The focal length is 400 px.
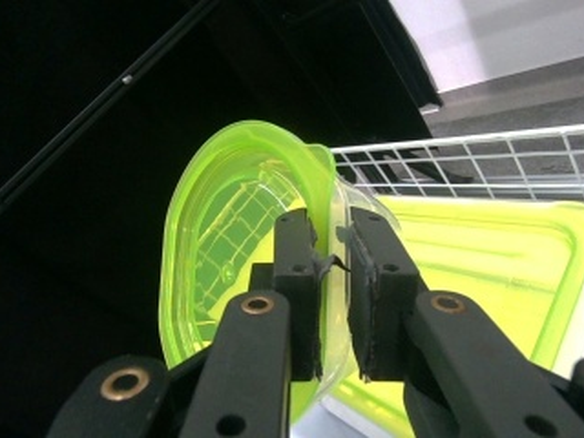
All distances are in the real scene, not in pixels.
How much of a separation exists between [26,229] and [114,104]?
39.3 centimetres

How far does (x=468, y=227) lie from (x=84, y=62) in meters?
1.132

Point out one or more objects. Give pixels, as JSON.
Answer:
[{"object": "round lime-green plastic bowl", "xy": [232, 227]}, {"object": "square lime-green container", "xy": [490, 265]}]

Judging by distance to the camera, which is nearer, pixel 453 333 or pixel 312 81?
pixel 453 333

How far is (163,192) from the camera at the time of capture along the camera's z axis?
1.224 metres

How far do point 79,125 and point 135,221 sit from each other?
30.9cm

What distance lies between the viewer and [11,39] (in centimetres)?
93.6

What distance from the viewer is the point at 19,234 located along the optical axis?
992 millimetres

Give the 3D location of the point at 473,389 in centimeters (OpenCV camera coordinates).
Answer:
(2.5, 2.3, 5.4)

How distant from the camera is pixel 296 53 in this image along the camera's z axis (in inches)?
52.31

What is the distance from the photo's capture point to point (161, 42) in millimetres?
1124

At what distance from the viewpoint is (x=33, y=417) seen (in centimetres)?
106.2

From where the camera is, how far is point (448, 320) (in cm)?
7.0

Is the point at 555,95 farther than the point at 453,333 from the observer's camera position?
Yes

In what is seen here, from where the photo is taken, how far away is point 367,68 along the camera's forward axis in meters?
1.304

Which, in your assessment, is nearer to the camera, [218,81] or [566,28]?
[218,81]

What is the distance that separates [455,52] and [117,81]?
139.9 centimetres

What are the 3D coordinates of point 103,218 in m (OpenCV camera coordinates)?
(-0.533, -0.003, 1.121)
